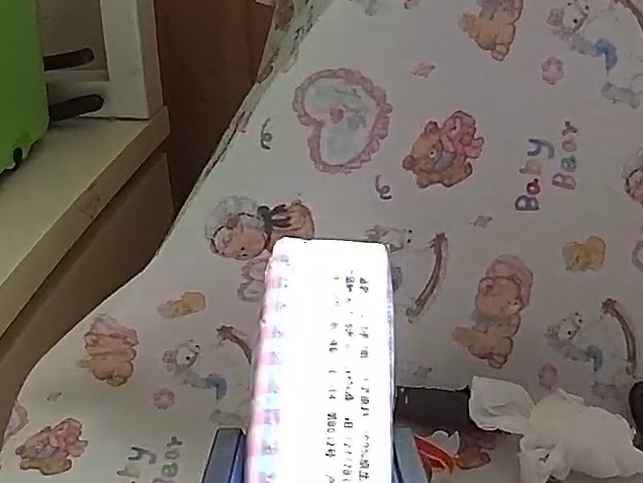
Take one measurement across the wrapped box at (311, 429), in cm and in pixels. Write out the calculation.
Physical span: about 2.5 cm
Opposite edges: (246, 428), (392, 432)
Span in pixels = sqrt((392 - 246)^2 + (432 - 428)^2) = 146 px
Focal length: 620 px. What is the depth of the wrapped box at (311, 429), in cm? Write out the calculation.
Distance = focal length * physical span / span in pixels = 620 * 2.5 / 146 = 10.6 cm
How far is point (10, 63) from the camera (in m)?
0.340
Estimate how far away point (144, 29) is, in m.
0.406
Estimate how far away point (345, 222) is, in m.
0.227
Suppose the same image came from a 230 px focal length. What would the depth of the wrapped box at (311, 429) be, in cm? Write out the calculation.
Distance = focal length * physical span / span in pixels = 230 * 2.5 / 146 = 3.9 cm
